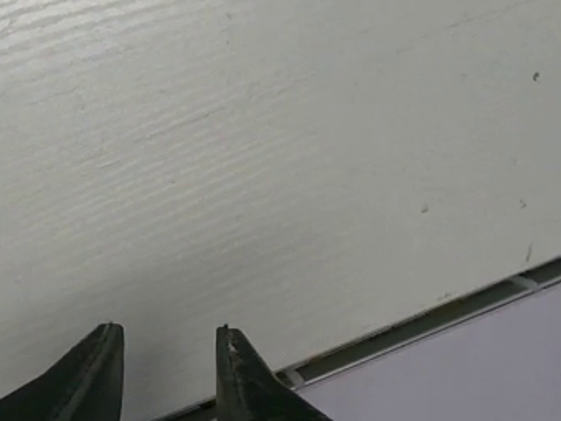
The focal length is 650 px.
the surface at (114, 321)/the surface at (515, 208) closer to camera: the surface at (114, 321)
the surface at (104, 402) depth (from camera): 0.12m
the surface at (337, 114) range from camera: 0.23m
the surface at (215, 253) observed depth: 0.22m
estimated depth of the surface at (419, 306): 0.24m
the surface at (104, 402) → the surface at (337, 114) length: 0.14m
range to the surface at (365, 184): 0.23m
